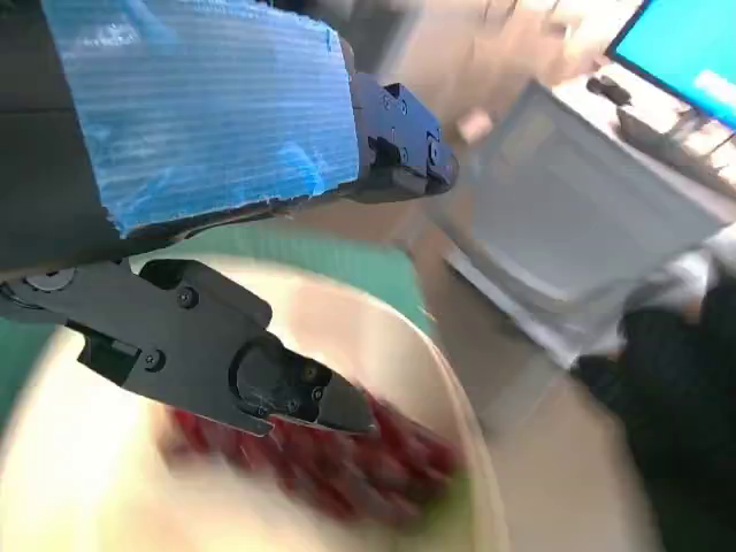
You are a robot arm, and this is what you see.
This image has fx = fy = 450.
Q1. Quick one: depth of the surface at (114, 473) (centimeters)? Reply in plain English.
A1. That's 22.4 cm.

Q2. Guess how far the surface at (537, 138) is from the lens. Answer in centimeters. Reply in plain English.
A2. That's 90.5 cm.

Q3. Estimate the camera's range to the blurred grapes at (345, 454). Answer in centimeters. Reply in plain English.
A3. Somewhere near 27.9 cm.

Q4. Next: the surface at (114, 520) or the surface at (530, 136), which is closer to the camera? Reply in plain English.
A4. The surface at (114, 520).

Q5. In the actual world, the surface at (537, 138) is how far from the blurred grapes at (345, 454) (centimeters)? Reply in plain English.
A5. Approximately 82.1 cm.

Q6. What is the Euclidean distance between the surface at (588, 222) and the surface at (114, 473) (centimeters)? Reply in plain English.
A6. ~94.6 cm

